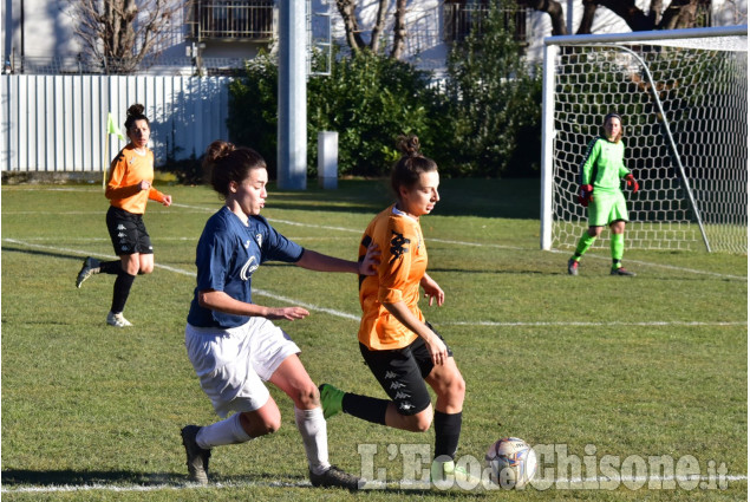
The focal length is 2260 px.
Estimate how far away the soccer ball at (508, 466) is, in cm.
1000.0
